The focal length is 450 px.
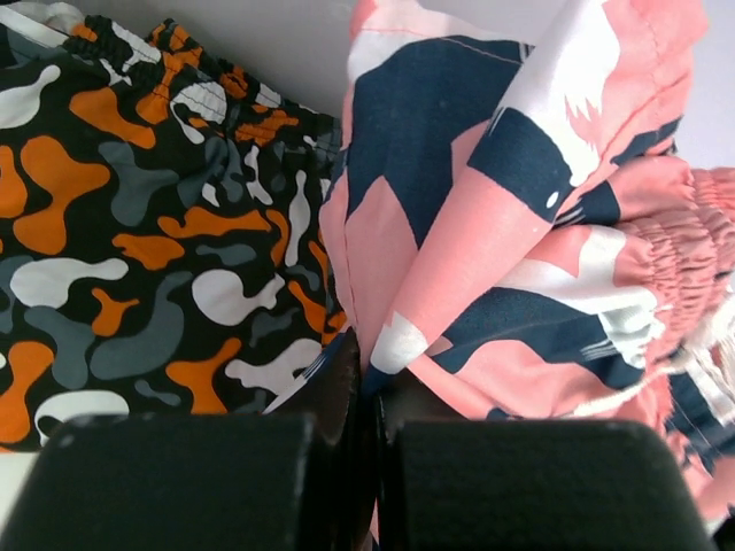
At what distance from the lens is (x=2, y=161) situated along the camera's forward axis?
22.3 cm

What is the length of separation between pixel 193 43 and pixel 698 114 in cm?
28.8

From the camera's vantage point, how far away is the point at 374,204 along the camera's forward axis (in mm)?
129

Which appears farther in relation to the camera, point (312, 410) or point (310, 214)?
point (310, 214)

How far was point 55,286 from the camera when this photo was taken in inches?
9.48

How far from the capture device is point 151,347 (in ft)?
0.793

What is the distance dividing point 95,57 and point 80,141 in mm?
45

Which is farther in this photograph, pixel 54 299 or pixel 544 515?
pixel 54 299

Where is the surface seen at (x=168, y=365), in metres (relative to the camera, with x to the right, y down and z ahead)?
(-0.110, 0.047, 0.242)

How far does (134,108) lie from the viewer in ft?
0.802

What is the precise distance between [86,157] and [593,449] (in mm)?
275

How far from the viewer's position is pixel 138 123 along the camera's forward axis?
24.6 centimetres

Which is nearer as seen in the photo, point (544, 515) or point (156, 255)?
point (544, 515)

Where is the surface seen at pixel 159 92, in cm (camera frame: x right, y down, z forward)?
(-11.9, -10.5, 25.0)

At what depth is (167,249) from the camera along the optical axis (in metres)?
0.254

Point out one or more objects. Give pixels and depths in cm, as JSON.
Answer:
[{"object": "camouflage shorts", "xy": [126, 264], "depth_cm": 25.1}]

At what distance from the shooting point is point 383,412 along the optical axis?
0.078m
